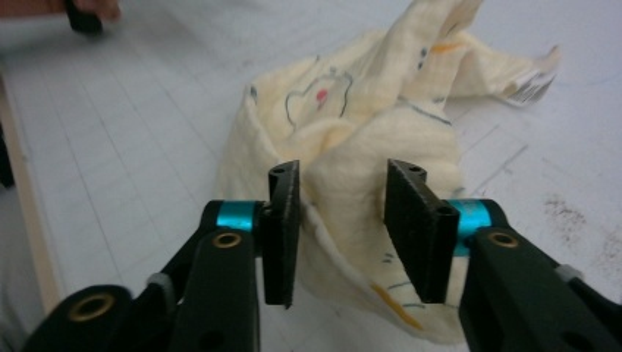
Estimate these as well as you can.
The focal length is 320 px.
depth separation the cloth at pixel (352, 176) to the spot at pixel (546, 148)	2.8 in.
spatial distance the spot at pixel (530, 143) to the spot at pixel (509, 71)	2.0 in.
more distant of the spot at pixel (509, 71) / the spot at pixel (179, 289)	The spot at pixel (509, 71).
